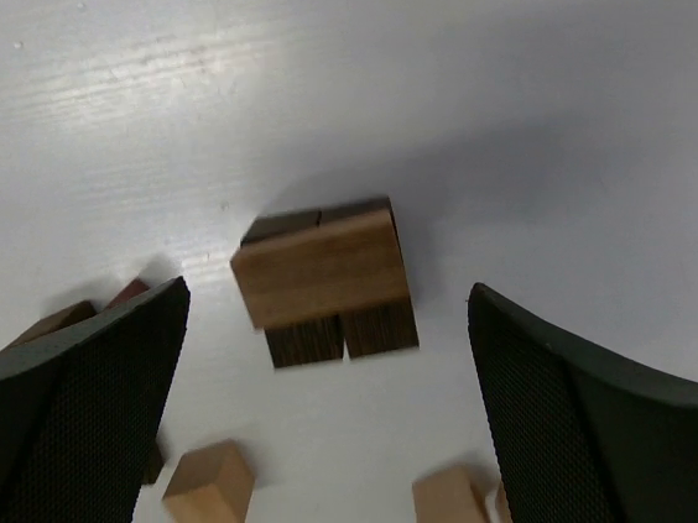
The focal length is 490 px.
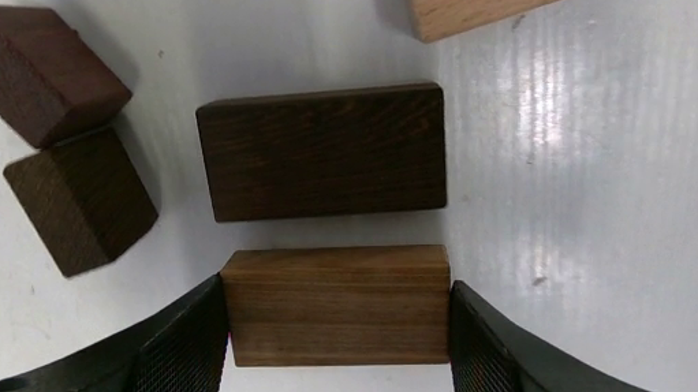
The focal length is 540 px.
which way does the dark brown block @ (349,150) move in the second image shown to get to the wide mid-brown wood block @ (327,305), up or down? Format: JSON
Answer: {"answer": "down"}
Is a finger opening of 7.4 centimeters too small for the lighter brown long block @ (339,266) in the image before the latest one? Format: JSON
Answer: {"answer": false}
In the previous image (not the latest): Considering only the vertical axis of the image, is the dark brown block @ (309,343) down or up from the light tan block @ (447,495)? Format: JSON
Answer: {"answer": "up"}
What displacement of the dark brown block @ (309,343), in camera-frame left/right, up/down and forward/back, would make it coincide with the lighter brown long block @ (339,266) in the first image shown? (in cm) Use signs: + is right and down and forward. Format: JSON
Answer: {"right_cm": 1.2, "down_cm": -3.3, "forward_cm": -2.7}
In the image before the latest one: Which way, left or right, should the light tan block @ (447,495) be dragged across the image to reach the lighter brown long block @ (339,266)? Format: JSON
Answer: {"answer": "left"}
